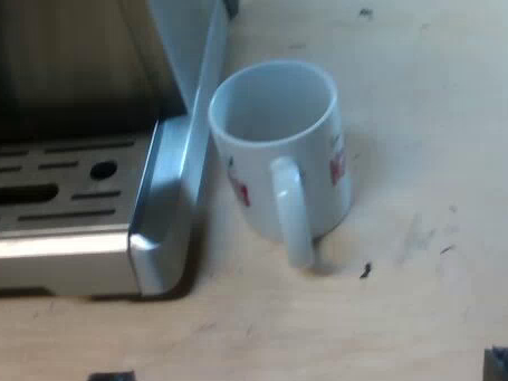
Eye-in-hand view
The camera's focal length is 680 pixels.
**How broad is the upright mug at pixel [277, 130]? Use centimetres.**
7.7 centimetres

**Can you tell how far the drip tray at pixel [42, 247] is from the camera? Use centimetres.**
42.8 centimetres

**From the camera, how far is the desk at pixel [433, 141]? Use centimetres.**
51.3 centimetres

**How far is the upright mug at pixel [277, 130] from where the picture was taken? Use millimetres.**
472 millimetres

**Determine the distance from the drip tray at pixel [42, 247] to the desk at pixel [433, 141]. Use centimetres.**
28.6 centimetres

